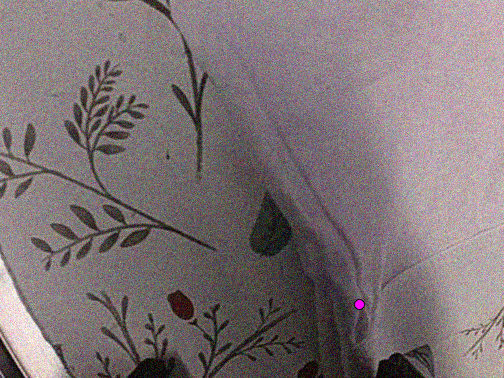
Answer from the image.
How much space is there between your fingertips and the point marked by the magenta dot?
approx 2.9 centimeters

